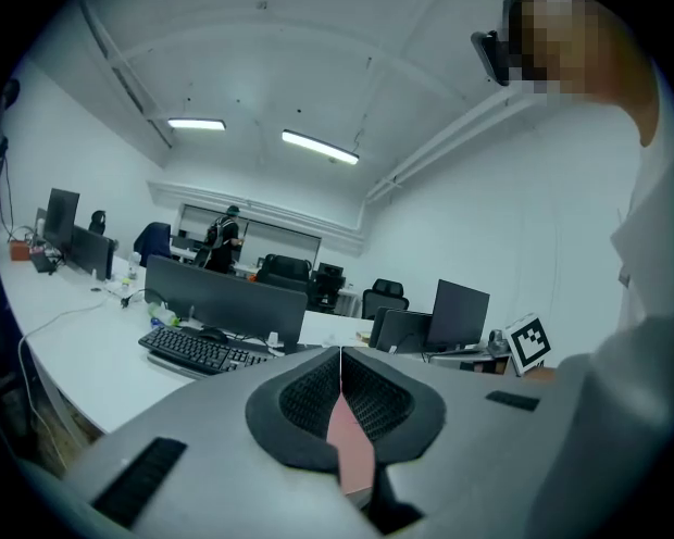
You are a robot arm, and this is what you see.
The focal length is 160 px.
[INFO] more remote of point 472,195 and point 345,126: point 345,126
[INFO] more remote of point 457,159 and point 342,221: point 342,221
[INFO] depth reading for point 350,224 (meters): 3.72
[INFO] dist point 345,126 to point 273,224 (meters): 2.48
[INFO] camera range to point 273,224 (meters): 3.55
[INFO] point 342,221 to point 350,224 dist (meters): 0.20
